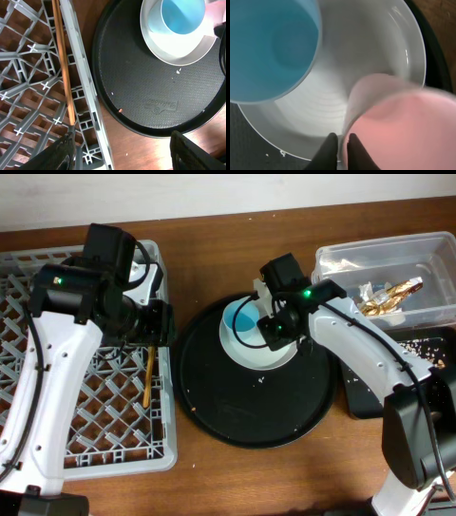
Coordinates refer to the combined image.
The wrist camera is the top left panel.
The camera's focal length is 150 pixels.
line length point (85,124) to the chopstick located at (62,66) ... 13 centimeters.
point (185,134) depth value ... 36 centimeters.
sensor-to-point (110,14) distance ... 30 centimeters.
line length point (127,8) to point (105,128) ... 25 centimeters.
